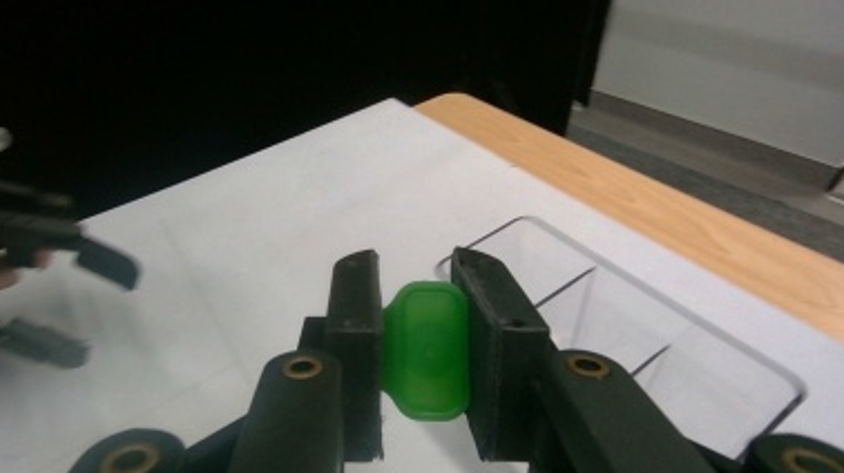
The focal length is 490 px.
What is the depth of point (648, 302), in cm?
32.0
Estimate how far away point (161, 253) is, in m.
0.408
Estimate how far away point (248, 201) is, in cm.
44.9
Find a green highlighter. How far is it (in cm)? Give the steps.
Position in the image: (427, 311)
Edges: (425, 282), (425, 420)
Apparent size = 420 - 282 = 138 px
True size ~ 2.5 cm
Distance = focal length * true size / apparent size = 490 * 2.5 / 138 = 8.9 cm
